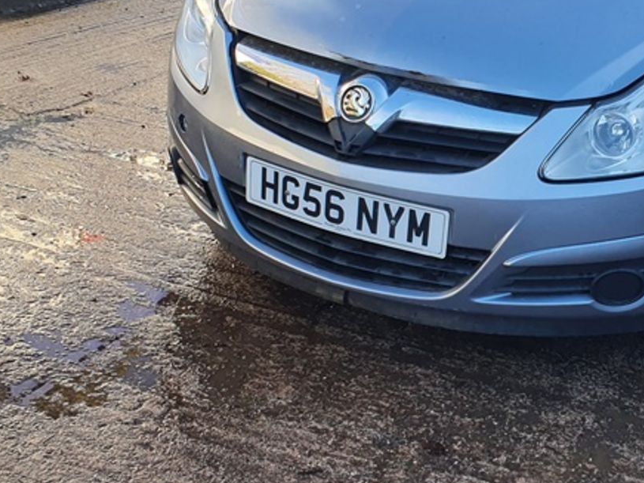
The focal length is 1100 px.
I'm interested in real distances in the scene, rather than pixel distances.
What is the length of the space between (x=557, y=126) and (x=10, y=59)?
3.48 metres

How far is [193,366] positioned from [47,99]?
87.1 inches

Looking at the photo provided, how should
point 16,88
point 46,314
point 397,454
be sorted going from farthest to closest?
point 16,88
point 46,314
point 397,454

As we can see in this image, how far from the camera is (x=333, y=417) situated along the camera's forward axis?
8.67ft

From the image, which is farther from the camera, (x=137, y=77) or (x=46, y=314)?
(x=137, y=77)

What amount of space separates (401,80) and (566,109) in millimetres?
373

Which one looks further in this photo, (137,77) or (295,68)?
(137,77)

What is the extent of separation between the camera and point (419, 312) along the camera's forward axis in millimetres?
2530

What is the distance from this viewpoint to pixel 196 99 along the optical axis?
109 inches

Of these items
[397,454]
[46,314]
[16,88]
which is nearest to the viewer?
[397,454]

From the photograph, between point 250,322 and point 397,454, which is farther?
point 250,322

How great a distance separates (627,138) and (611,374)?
31.1 inches

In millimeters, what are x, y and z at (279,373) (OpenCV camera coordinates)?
(-101, 329, 2812)

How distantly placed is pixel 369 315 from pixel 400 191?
2.49ft

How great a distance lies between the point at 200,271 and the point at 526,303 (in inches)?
46.1

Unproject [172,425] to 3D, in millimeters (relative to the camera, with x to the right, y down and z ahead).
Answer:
(-333, 418, 2599)

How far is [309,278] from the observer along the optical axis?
2.63 meters

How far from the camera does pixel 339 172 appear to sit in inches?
97.1

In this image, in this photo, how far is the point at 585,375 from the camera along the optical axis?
9.42 ft

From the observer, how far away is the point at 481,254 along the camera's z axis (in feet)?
7.93

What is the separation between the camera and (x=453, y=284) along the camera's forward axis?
247cm

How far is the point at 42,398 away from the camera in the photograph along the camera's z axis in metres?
2.66

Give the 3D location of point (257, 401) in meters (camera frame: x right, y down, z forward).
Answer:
(-0.15, 0.38, 2.70)
